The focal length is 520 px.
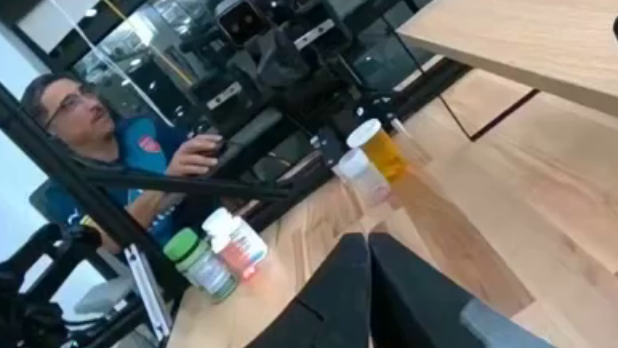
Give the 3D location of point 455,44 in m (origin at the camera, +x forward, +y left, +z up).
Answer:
(0.337, -0.097, 0.085)

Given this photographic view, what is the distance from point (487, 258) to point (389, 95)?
1.449 feet

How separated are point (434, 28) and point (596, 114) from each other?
0.158 metres

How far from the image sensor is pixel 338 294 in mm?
76

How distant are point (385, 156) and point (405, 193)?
0.058 m

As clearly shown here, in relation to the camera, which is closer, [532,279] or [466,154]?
[532,279]

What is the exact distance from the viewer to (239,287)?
26.24 inches

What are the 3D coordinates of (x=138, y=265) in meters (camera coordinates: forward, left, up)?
(0.762, 0.247, -0.132)

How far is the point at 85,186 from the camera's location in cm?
74.5

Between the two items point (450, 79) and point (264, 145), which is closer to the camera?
point (450, 79)

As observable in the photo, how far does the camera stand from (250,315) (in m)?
0.581

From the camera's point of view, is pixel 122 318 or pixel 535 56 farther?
pixel 122 318

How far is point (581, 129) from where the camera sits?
428 millimetres

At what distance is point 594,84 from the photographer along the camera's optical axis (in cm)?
18.4

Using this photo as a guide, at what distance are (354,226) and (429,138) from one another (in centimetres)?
14.7

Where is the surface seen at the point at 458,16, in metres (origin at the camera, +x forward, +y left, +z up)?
(0.385, -0.113, 0.118)

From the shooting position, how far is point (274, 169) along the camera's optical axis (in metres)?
1.091

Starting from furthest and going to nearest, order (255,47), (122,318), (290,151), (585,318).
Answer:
(290,151), (122,318), (255,47), (585,318)

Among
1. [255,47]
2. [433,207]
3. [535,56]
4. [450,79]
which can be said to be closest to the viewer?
[535,56]

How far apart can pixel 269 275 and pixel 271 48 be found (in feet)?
0.876

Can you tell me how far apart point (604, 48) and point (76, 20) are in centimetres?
388.2

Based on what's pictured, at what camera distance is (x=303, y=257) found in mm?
605

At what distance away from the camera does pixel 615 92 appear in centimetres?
17.1
